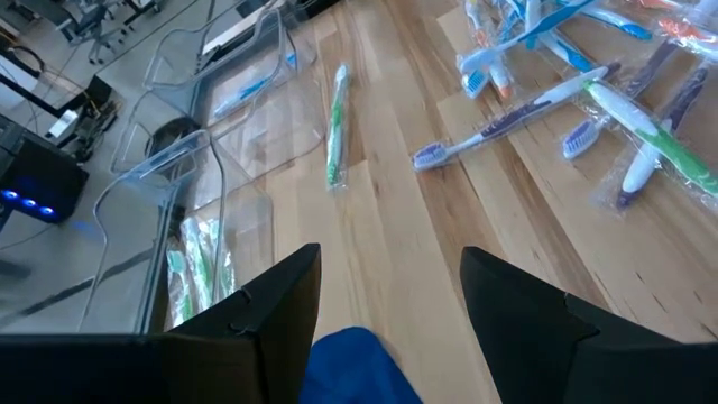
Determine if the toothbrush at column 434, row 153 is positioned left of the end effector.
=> No.
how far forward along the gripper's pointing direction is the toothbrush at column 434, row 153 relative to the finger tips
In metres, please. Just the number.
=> 0.229
